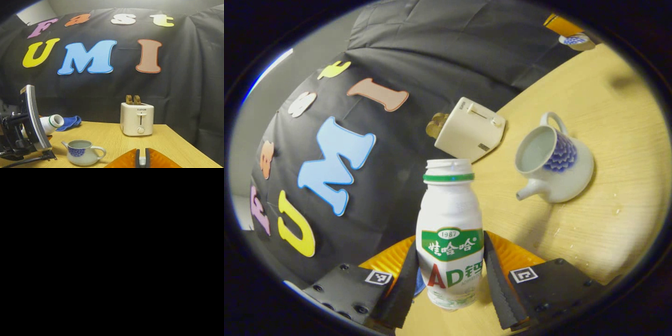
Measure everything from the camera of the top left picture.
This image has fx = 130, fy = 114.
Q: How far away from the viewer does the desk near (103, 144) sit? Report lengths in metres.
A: approx. 0.371 metres
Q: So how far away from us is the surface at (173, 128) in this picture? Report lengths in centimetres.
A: approx. 60.3 centimetres
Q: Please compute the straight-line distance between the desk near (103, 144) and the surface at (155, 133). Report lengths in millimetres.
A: approx. 253 millimetres
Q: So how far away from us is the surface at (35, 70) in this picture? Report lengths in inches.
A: approx. 30.6 inches
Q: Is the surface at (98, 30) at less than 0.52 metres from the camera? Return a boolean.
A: false
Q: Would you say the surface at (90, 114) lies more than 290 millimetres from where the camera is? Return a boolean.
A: true
